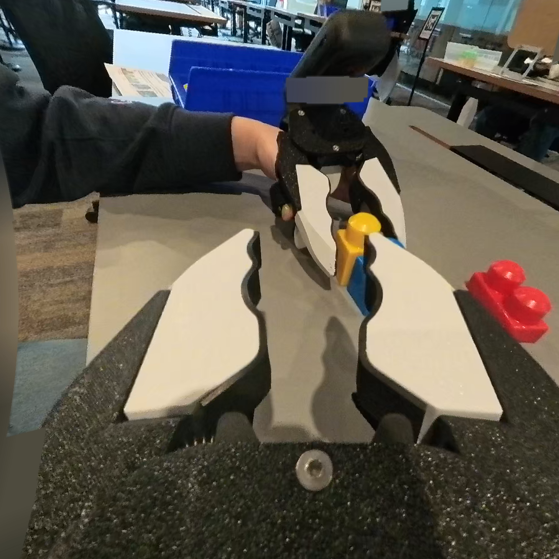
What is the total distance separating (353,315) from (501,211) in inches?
12.38

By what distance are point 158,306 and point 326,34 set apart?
19.5 cm

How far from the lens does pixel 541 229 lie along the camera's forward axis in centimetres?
36.0

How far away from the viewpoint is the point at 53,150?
304mm

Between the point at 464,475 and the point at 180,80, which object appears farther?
the point at 180,80

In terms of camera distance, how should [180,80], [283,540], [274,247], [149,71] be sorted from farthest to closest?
[149,71]
[180,80]
[274,247]
[283,540]

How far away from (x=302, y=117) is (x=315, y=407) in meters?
0.22

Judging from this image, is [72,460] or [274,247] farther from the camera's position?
[274,247]

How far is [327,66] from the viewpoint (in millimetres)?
199

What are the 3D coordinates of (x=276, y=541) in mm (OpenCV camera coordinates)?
(0, 35, 44)

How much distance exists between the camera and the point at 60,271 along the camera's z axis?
4.239ft

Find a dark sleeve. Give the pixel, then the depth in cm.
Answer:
(106,144), 30.8 cm

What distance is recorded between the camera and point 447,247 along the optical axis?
31.3 centimetres

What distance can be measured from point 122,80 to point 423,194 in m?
0.77

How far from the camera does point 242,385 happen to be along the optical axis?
7.1cm

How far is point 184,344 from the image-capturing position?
7.9cm

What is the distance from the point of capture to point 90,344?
0.685 ft

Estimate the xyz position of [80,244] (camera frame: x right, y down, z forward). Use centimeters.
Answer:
(-82.0, -15.5, 140.6)
